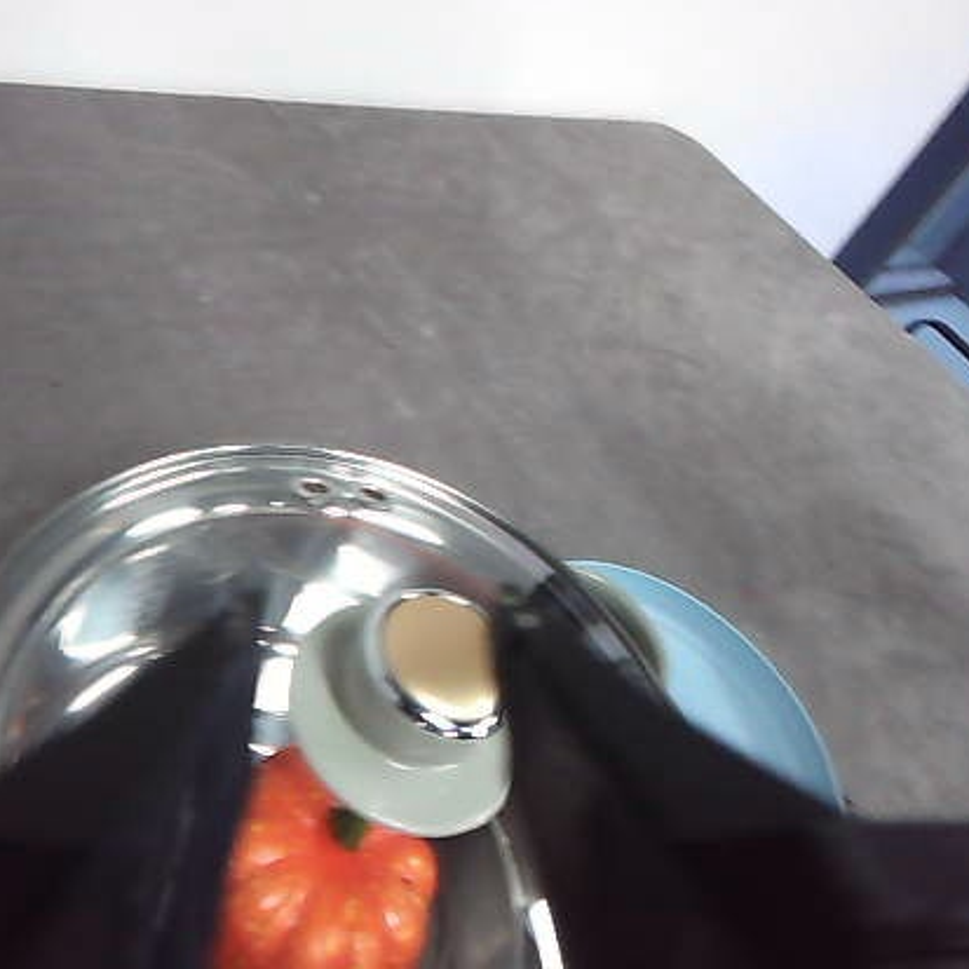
To line the gripper up with the lid at (202, 573), it needs to move 7 centimeters to the left.
For the fingertips to be even with the lid at (202, 573), the arm must advance 23 centimeters.
